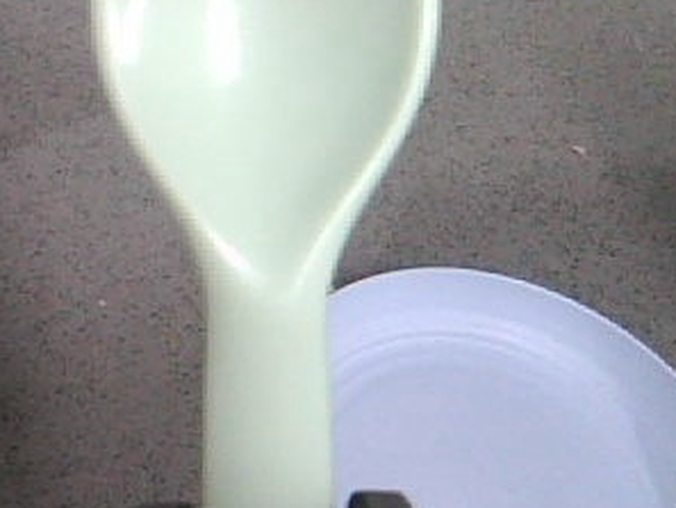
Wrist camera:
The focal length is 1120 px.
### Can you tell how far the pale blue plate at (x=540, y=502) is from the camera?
48.0 centimeters

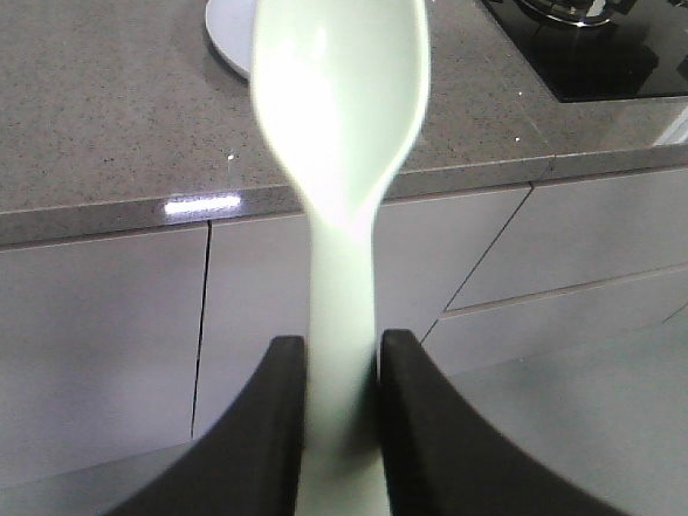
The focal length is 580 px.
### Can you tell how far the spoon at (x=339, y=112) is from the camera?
13.1 centimeters

